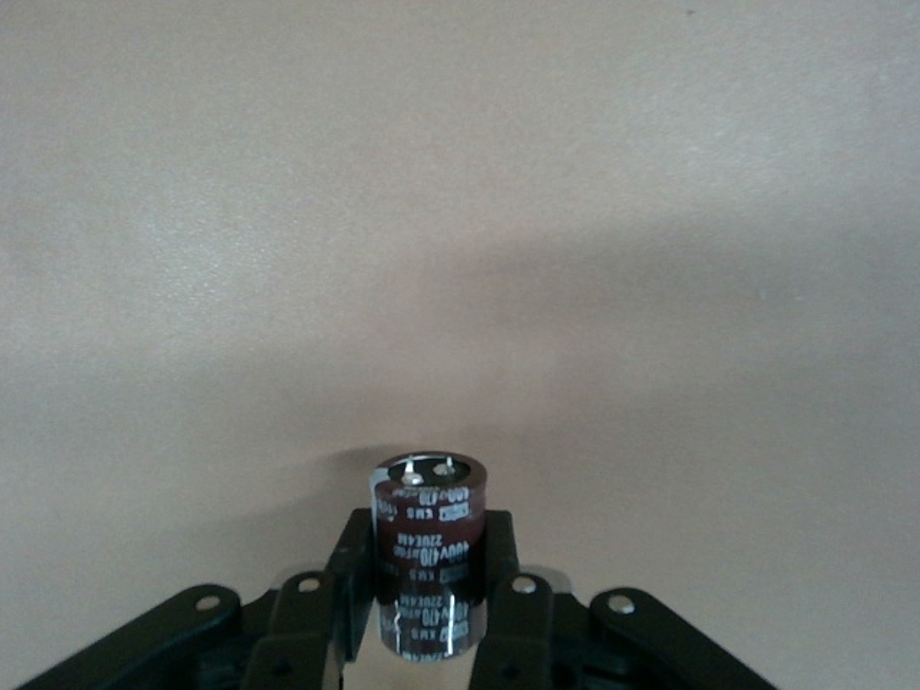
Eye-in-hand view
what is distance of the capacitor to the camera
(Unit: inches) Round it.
Around 5 in.

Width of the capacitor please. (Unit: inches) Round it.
Around 1 in.

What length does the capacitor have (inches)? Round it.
Around 2 in.

